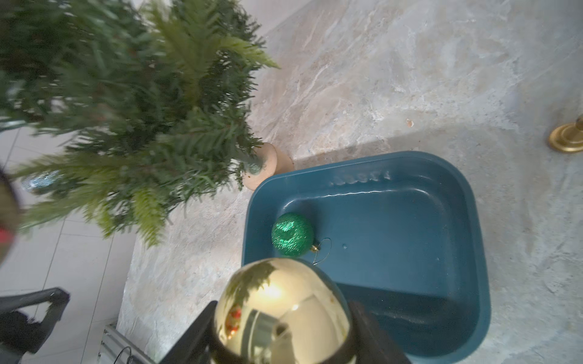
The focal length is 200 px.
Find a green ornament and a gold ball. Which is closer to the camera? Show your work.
Green ornament: at (292, 231), depth: about 26.6 cm
Gold ball: at (282, 320), depth: about 6.9 cm
Comparison: 6.9 < 26.6
Closer to the camera: gold ball
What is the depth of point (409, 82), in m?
0.269
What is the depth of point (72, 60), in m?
0.127
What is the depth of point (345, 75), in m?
0.332
